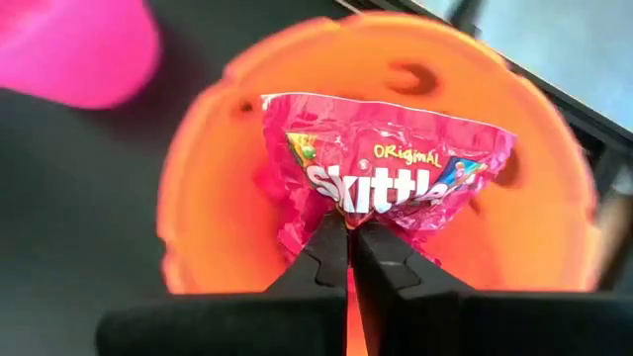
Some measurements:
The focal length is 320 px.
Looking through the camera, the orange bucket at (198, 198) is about 14.8 centimeters away.
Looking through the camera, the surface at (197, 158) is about 14.4 centimeters away.
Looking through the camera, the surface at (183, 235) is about 14.1 centimeters away.
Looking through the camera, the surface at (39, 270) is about 25.4 centimeters away.
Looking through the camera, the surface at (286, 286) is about 6.1 centimeters away.
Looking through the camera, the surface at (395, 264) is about 7.1 centimeters away.
